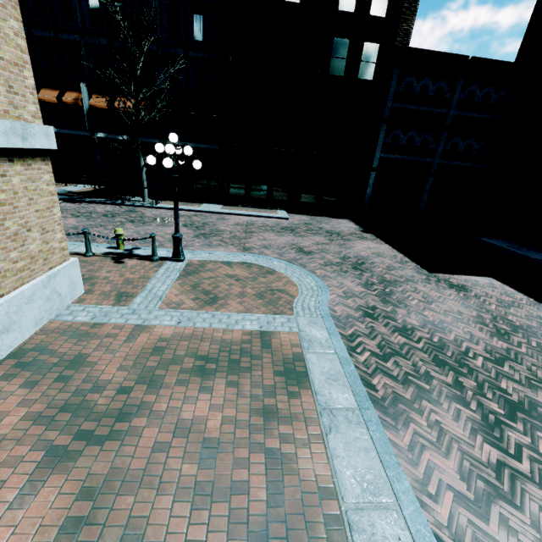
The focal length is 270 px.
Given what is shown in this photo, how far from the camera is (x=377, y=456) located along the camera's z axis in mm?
3461

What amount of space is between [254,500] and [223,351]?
7.94 feet

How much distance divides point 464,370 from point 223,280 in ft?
19.6

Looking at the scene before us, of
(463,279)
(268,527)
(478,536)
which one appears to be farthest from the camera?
(463,279)

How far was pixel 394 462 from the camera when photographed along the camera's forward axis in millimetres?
3389

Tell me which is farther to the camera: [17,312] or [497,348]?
[497,348]

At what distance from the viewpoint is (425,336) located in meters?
6.34

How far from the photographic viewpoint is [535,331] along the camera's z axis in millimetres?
7070

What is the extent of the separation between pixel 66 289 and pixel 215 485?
5111 millimetres

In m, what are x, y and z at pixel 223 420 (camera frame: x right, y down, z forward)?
(-0.66, 2.06, 3.74)

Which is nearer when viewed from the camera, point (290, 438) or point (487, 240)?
point (290, 438)

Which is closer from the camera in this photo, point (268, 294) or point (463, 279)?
point (268, 294)

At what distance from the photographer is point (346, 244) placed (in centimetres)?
1303

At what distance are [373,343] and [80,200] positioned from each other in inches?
689

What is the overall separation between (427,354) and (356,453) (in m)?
3.22

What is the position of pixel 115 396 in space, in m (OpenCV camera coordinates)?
(-2.24, 1.82, 3.91)

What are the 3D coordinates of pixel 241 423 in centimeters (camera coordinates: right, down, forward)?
(-40, 210, 372)

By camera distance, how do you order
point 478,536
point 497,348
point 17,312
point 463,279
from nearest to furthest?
point 478,536, point 17,312, point 497,348, point 463,279

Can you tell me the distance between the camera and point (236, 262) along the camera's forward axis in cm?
938

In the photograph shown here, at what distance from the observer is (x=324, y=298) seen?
24.2 ft

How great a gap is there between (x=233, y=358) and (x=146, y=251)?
19.8ft

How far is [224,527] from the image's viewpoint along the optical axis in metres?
2.68

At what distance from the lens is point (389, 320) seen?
270 inches
